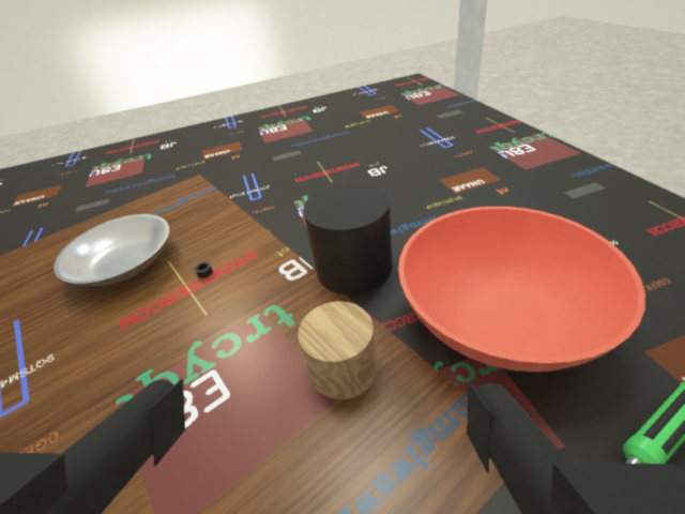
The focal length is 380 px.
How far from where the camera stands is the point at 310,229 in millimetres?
262

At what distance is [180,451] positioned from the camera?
20.9 centimetres

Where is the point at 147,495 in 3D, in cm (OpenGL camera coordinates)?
(-9.9, -12.1, -19.4)

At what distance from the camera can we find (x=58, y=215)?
0.432 m

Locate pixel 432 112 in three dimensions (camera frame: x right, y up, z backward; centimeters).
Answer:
(12.7, 20.1, -53.5)

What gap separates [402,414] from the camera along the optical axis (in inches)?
8.27

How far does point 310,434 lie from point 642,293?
0.191 meters

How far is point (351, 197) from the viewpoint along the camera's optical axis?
274mm

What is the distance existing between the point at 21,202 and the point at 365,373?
19.49 inches

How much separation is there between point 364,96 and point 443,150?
236mm

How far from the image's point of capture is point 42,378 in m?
0.258

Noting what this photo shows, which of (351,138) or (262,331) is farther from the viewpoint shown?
(351,138)

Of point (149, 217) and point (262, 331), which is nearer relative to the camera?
point (262, 331)

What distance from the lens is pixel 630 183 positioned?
0.352 m

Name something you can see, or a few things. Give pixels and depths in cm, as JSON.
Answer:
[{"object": "bowl", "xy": [520, 288], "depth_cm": 26.5}, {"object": "nut", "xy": [203, 270], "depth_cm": 31.5}, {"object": "cylinder", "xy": [338, 349], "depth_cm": 20.3}, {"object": "screwdriver", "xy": [659, 431], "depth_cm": 17.5}]

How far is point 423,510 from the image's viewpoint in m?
0.175

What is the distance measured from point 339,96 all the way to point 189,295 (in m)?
0.458
